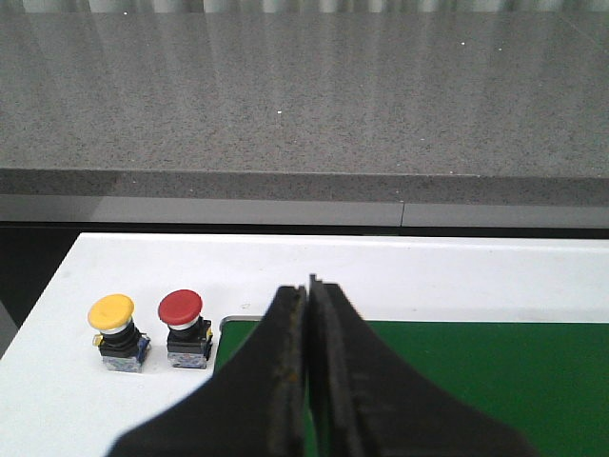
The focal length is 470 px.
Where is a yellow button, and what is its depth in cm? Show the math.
Pixel: (112, 325)
Endpoints: (88, 312), (132, 312)
Size in pixels = 132 - 88 = 44 px
Actual size ≈ 3.7 cm
Depth = focal length * actual size / size in pixels = 470 * 3.7 / 44 = 39.5 cm
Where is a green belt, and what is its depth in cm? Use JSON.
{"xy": [476, 376], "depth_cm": 35.9}
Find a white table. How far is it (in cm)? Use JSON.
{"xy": [428, 276], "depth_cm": 53.7}
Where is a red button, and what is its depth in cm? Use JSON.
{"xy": [183, 319], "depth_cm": 40.8}
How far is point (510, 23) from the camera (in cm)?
94.0
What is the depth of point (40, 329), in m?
0.490
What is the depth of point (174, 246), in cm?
58.7
